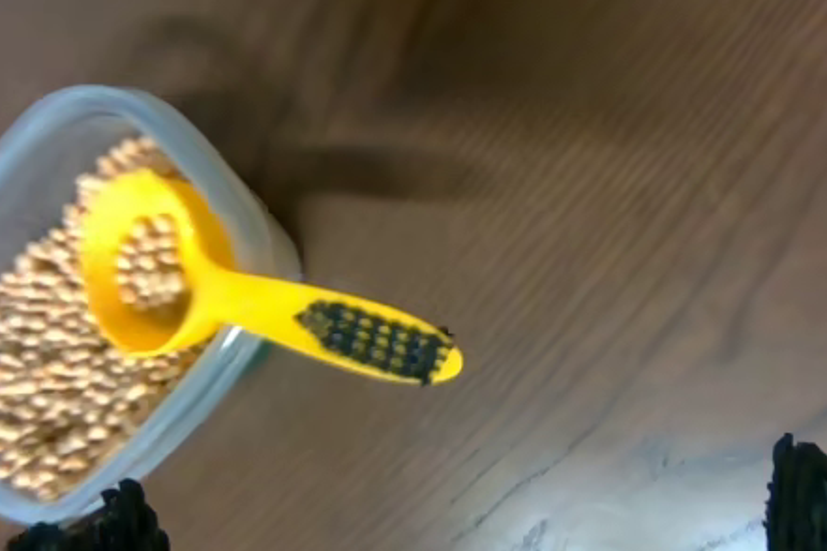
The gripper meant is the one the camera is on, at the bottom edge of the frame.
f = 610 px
Prompt: End effector frame, image vertical: up or down toward the bowl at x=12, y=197?
Response: Up.

Prompt: Lateral offset direction of the yellow spoon relative to the TCP: left or right?
Response: Left.

Prompt: what's the side-to-side gap from the fingers to the bowl
Roughly is fine.
Response: Left by 164 millimeters.

